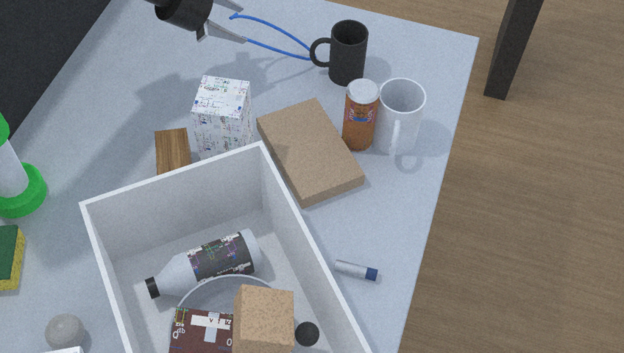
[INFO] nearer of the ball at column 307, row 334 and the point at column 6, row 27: the ball at column 307, row 334
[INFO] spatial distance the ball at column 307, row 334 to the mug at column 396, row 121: 378 mm
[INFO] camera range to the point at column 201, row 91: 1008 mm
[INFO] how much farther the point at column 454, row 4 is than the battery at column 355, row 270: 1453 mm
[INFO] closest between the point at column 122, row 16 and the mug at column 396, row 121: the mug at column 396, row 121
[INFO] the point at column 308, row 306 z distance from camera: 1014 mm
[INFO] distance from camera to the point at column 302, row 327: 912 mm
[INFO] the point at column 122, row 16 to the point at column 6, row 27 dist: 297 mm
